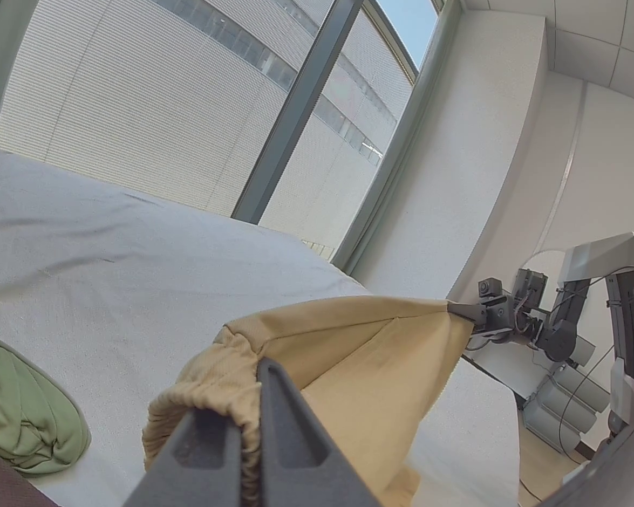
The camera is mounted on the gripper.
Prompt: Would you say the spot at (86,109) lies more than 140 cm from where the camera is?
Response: No

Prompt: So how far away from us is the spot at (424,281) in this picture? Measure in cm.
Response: 212.9 cm

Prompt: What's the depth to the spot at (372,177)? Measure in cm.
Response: 230.3 cm

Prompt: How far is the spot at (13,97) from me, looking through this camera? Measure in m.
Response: 0.497 m

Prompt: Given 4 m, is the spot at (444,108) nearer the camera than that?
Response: Yes

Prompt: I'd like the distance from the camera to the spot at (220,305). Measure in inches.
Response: 22.5 in

